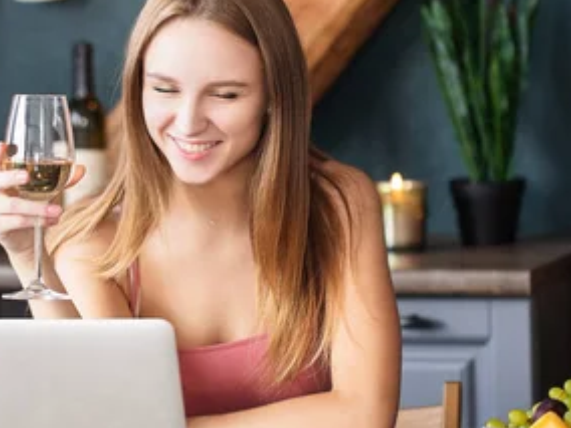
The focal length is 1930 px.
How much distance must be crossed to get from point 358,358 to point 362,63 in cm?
212

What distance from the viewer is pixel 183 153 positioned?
2.49 metres

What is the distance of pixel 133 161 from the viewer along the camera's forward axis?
8.54ft

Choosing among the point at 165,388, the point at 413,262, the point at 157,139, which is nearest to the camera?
the point at 165,388

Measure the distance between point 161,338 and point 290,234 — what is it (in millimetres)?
708

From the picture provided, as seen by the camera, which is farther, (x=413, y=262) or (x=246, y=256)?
(x=413, y=262)

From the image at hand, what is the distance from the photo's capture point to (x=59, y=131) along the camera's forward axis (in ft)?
7.08

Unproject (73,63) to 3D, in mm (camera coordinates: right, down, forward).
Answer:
(-479, -340, 4344)

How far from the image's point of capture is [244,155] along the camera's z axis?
2554 millimetres

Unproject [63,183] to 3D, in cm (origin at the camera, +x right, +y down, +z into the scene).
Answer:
(-25, -3, 219)

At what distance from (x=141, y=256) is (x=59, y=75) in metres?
2.00

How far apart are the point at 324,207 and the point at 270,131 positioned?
6.1 inches

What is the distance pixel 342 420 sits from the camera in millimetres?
2388

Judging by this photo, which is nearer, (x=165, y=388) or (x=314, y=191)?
(x=165, y=388)

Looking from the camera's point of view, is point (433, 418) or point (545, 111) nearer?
point (433, 418)

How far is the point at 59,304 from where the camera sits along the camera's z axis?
8.66ft

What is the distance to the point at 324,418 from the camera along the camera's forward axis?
2.39 metres

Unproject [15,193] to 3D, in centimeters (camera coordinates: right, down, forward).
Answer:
(-31, -2, 221)

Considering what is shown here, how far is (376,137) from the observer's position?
4556mm

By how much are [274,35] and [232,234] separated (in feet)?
1.03

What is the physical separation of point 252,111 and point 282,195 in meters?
0.13

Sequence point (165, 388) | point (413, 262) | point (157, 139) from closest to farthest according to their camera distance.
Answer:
point (165, 388), point (157, 139), point (413, 262)

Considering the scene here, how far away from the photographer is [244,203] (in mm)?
2699
